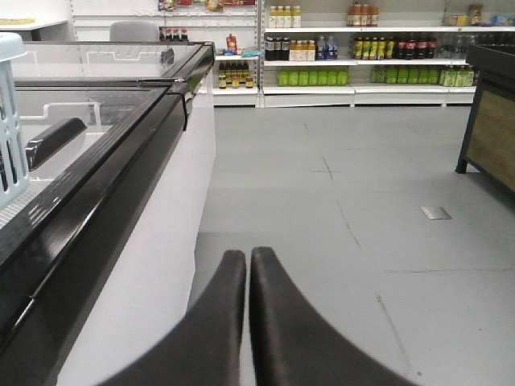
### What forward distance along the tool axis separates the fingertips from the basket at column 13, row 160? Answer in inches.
10 in more.

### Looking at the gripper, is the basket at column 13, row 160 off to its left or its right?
I'd say left.

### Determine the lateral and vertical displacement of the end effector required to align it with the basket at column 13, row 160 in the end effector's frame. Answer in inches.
It's 9 in to the left and 2 in down in the gripper's frame.

